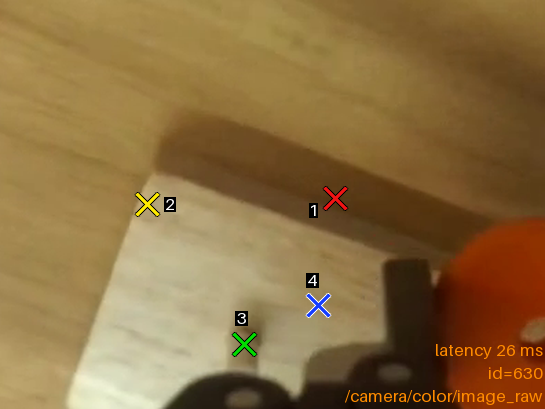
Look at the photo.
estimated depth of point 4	0.197 m.
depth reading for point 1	0.192 m.
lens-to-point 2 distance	0.188 m.
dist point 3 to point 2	0.034 m.
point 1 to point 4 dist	0.021 m.
